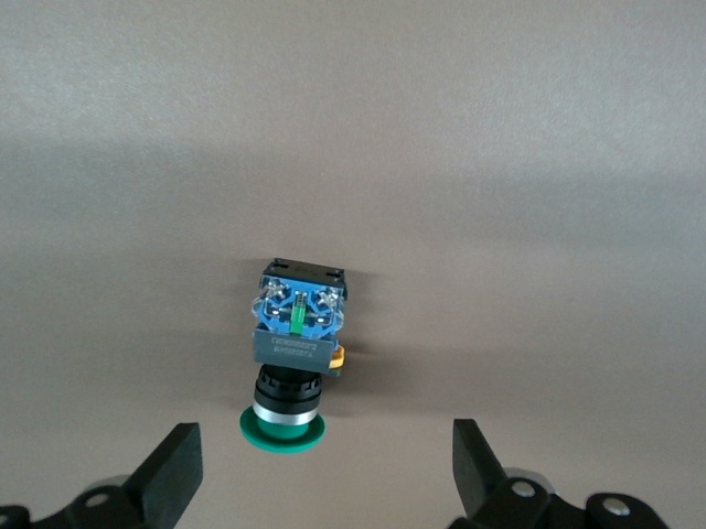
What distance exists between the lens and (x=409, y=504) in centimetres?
23.0

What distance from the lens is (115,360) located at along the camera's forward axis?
0.205 metres

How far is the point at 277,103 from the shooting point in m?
0.175

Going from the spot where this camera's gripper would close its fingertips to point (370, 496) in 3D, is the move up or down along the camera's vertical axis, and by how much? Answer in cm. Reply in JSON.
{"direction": "down", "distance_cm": 6.0}

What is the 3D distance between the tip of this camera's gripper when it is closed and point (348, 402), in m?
0.050

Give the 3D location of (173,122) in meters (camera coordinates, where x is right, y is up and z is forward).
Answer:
(-0.076, 0.061, 0.176)

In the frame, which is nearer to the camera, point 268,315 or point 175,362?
point 268,315

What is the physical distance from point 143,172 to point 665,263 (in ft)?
0.777

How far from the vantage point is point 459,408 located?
215mm

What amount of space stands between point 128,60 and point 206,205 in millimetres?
64

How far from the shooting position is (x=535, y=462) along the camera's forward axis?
224 millimetres

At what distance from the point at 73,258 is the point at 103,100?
2.78 inches

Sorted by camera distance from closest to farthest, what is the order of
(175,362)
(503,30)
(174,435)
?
(174,435)
(503,30)
(175,362)

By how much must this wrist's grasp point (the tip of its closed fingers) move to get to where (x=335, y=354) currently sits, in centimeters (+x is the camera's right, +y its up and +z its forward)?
(0.1, 2.5, 2.4)

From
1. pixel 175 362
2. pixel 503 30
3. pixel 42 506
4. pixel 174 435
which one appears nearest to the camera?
pixel 174 435

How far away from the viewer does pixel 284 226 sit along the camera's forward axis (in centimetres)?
18.9

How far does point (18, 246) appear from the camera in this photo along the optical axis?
0.189 m

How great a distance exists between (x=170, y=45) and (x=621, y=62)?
0.595 ft

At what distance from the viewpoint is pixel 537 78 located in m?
0.173

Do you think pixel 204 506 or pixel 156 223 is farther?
pixel 204 506

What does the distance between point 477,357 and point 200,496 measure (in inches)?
6.46

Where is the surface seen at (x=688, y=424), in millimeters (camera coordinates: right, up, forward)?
(171, -80, 219)

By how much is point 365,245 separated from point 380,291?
2.3 cm

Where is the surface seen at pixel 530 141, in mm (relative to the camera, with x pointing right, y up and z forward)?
(73, 54, 180)

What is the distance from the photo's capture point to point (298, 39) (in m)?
0.168

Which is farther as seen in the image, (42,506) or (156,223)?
(42,506)

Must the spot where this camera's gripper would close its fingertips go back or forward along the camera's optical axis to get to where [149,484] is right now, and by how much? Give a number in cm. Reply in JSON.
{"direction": "back", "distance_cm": 5.1}
